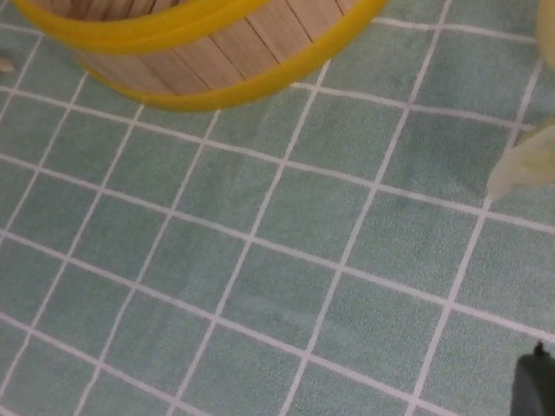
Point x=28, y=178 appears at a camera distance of 0.39 meters.
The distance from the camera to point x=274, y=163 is 0.32 meters.
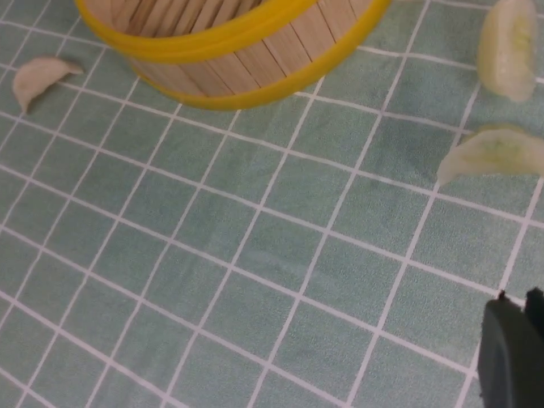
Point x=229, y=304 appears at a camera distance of 0.30 meters.
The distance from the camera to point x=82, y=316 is 0.34 meters.
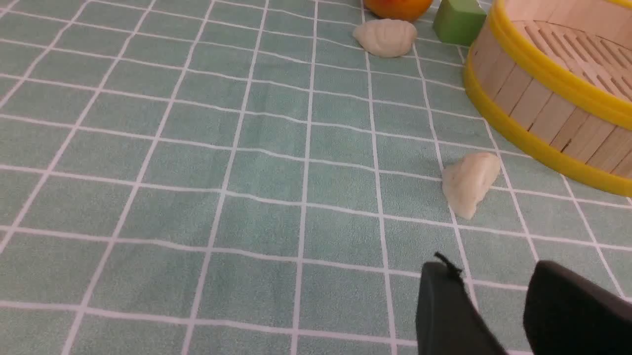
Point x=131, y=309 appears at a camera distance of 0.20 meters.
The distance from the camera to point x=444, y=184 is 0.30 meters.
